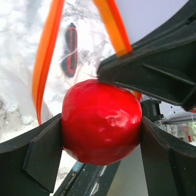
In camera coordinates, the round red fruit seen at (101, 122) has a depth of 11.3 cm.
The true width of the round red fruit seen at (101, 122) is 6.2 cm.
